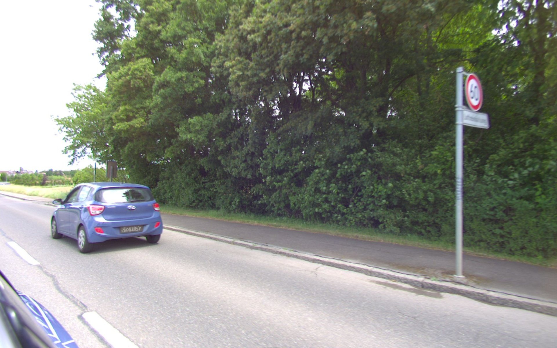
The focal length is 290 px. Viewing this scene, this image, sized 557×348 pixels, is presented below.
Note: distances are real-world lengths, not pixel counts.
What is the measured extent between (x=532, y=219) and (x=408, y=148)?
303 centimetres

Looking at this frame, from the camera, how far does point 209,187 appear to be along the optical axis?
15540mm

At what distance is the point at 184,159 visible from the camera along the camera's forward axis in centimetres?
1556

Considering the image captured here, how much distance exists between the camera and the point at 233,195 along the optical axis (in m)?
15.6

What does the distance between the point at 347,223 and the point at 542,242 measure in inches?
216

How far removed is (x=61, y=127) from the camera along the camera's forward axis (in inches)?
822

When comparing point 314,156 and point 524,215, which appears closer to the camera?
point 524,215

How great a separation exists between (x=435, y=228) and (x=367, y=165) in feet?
8.08

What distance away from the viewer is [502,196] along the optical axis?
642 centimetres

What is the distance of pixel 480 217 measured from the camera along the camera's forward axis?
260 inches

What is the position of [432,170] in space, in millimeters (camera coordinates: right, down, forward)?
(3965, -60, 7256)

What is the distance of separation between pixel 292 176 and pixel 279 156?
84 cm

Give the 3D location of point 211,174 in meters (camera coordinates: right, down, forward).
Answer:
(-3.43, 0.06, 15.75)

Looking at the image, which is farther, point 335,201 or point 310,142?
point 310,142

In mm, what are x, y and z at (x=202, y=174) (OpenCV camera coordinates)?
(-4135, 78, 16654)

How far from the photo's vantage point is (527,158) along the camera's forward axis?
657 centimetres

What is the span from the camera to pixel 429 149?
27.2 ft

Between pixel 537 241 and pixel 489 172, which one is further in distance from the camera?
pixel 489 172

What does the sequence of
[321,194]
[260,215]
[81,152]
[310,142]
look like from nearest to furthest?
1. [321,194]
2. [310,142]
3. [260,215]
4. [81,152]

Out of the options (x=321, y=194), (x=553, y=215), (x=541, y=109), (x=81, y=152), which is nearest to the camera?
(x=553, y=215)

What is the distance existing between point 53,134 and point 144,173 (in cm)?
661

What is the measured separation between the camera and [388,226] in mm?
9849

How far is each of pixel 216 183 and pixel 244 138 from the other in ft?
10.3
